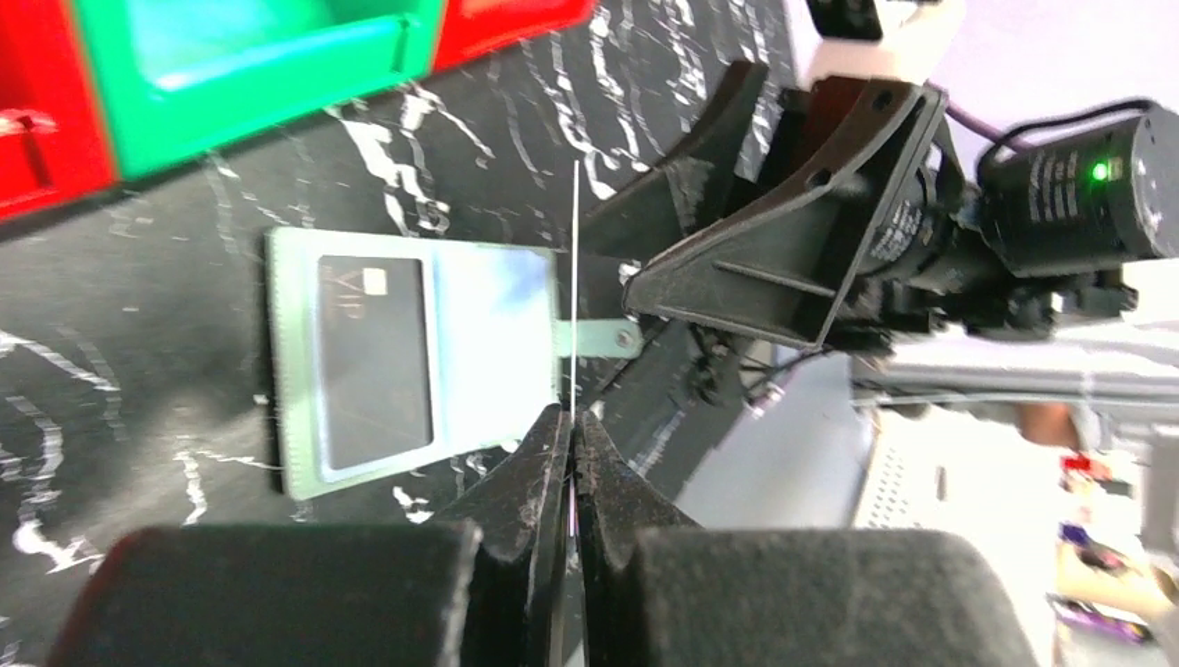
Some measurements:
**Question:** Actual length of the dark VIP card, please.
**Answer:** 3.3 inches

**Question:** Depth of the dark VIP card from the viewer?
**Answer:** 10.0 inches

